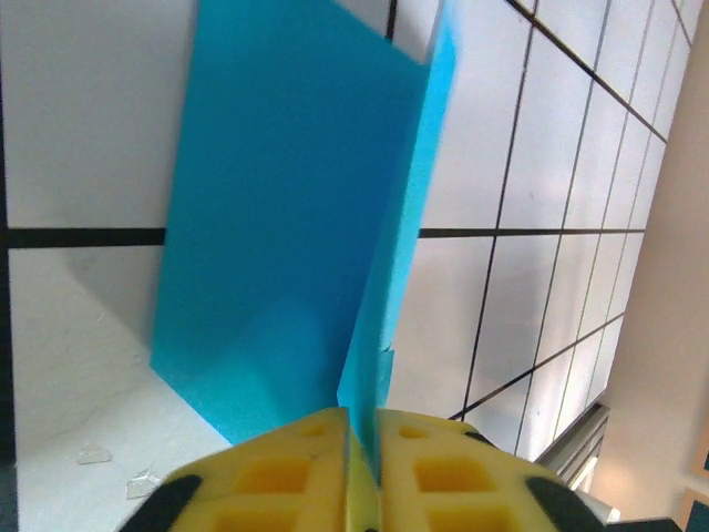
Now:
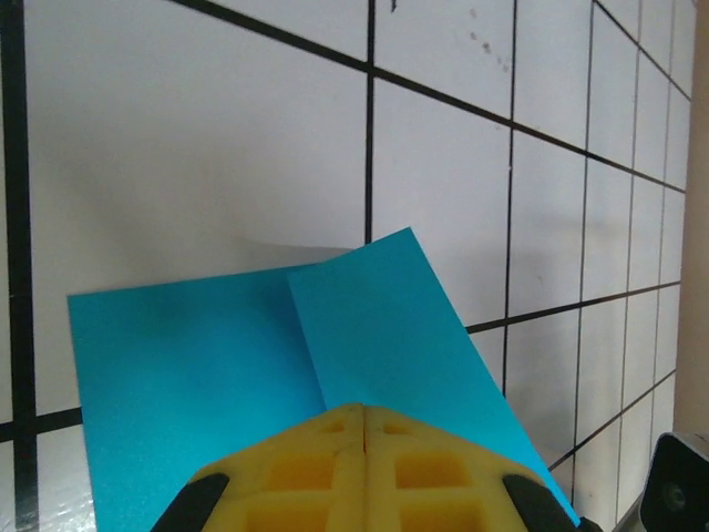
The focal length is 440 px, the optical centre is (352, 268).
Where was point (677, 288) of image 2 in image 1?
[641, 236]
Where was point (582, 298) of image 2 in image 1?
[563, 225]
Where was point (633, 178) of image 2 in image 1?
[627, 114]
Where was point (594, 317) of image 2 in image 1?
[569, 247]
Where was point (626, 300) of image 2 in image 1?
[599, 238]
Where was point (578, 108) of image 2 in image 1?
[596, 20]
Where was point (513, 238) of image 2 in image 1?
[514, 146]
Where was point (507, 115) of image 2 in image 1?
[531, 9]
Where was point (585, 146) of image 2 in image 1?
[594, 67]
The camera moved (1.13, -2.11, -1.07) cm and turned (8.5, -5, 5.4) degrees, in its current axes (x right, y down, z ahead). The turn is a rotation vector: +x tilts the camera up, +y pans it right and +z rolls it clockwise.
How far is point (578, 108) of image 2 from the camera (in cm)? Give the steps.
In image 1: (596, 20)
Lens distortion: small
Without the rotation = (596, 20) rotated by (-8.5, 5, -5.4) degrees = (607, 68)
Parallax in y = 68 - 108 = -40 px
Pixels from centre = 68 - 268 = -200 px
Depth = (focal length * move down - pixels from centre * move ahead) / parallax = (440 * (-2.11) - (-200) * (-1.07)) / (-40) = (-928.4 - 214) / (-40) = -1142.4 / (-40) = 28.6 cm
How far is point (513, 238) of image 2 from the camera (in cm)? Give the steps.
In image 1: (514, 146)
Lens distortion: small
Without the rotation = (514, 146) rotated by (-8.5, 5, -5.4) degrees = (544, 195)
Parallax in y = 195 - 238 = -43 px
Pixels from centre = 195 - 268 = -73 px
Depth = (focal length * move down - pixels from centre * move ahead) / parallax = (440 * (-2.11) - (-73) * (-1.07)) / (-43) = (-928.4 - 78.11) / (-43) = -1006.51 / (-43) = 23.4 cm
